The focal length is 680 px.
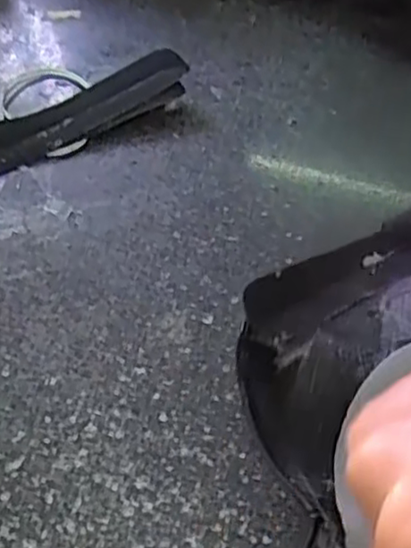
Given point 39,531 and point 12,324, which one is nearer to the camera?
point 39,531

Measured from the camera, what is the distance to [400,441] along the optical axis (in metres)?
0.13

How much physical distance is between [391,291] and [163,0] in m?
0.24

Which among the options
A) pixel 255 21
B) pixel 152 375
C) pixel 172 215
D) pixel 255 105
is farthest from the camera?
pixel 255 21

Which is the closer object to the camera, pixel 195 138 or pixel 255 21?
pixel 195 138

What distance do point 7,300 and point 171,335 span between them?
0.07 metres

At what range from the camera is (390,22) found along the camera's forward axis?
39.2 cm

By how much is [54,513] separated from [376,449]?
0.15 metres

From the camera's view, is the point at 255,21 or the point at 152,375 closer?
the point at 152,375

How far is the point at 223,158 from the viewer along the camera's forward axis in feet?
1.10

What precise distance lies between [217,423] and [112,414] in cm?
4.2

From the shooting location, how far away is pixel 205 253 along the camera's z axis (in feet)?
1.01

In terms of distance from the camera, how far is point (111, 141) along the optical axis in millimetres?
345

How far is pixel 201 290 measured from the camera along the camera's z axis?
29.6 cm

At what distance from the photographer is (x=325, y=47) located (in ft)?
1.24

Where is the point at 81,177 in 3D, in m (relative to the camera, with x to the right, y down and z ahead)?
(-0.059, -0.046, 0.334)

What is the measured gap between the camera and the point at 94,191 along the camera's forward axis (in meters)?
0.33

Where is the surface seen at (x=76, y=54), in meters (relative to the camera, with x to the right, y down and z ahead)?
(-0.070, -0.118, 0.384)

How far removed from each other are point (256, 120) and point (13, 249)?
13.6 cm

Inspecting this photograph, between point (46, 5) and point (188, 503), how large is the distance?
301mm

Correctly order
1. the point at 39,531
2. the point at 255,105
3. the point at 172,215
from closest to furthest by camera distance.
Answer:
1. the point at 39,531
2. the point at 172,215
3. the point at 255,105

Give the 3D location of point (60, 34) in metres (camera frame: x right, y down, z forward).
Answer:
(-0.080, -0.132, 0.395)

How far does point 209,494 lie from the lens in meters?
0.25
